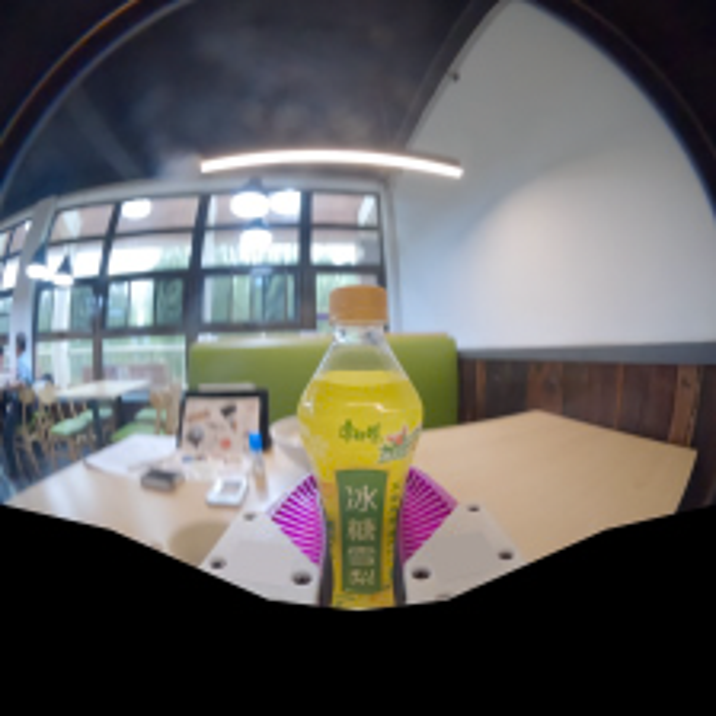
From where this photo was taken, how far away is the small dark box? The depth is 369 millimetres.
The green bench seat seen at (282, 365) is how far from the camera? Roughly 1238 millimetres from the viewpoint.
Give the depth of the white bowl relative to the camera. Close to 499 millimetres.
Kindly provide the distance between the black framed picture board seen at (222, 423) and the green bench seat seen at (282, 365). Somewhere around 621 millimetres.
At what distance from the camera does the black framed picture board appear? The black framed picture board sits about 630 millimetres away.
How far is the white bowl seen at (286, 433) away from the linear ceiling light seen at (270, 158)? The distance is about 1111 millimetres.
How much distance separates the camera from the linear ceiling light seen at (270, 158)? I'd estimate 926 millimetres.
